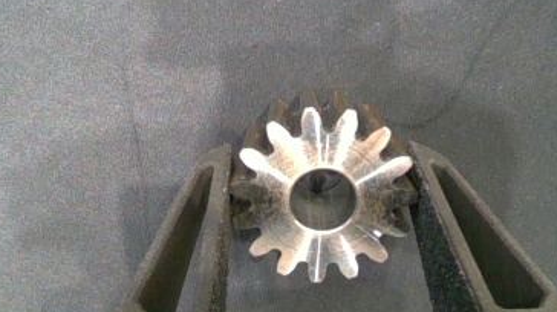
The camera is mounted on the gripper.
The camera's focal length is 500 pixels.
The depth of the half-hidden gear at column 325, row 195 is 0.119 m.
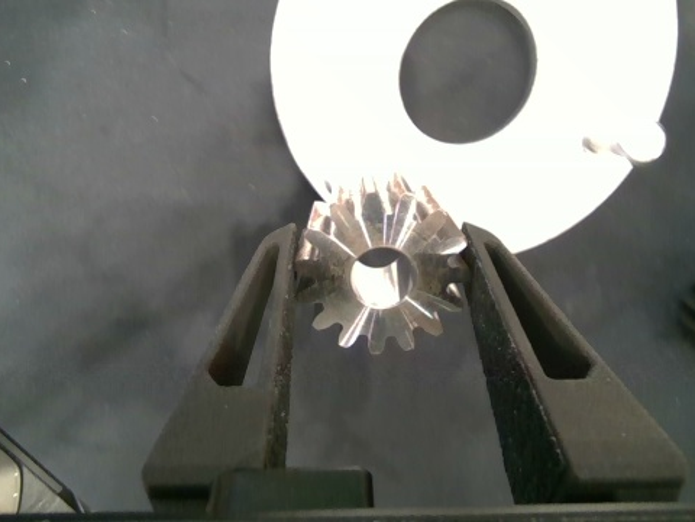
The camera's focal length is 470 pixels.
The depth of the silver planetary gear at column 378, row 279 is 0.114 m.
